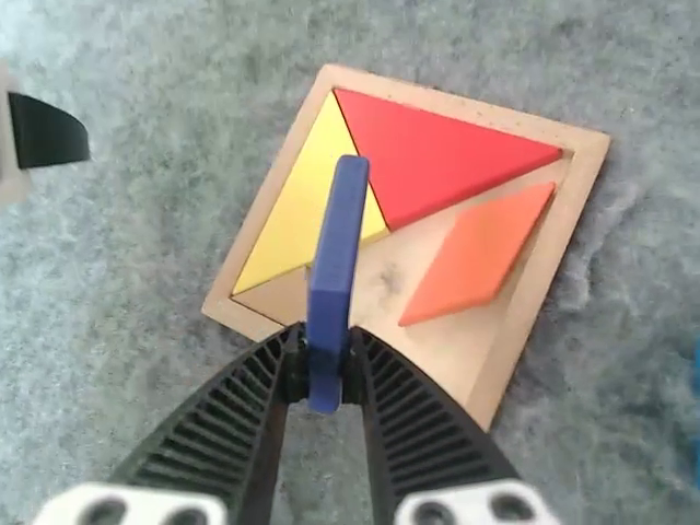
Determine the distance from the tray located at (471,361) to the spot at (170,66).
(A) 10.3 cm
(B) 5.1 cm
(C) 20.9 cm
(C)
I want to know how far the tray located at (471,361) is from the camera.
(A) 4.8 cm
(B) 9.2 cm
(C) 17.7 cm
(C)
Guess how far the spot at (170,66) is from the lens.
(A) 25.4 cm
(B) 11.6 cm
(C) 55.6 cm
(A)
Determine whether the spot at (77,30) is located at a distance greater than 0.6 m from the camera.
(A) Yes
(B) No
(B)
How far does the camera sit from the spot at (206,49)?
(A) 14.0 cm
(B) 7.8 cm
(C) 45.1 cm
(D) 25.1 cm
(D)
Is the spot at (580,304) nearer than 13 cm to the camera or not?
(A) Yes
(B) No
(B)
